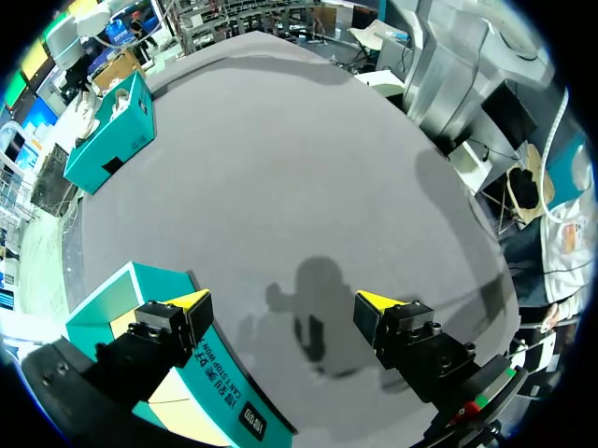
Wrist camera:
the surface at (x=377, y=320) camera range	80 millimetres
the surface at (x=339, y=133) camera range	385 millimetres
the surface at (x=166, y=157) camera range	392 millimetres
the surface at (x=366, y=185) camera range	344 millimetres
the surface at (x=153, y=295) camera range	184 millimetres
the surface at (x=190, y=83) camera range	502 millimetres
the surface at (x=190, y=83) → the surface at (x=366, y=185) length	678 millimetres
